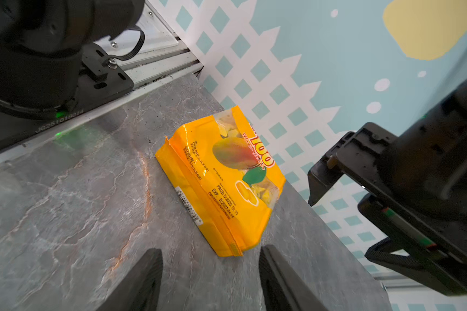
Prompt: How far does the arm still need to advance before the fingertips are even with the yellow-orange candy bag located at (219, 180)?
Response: 3.8 in

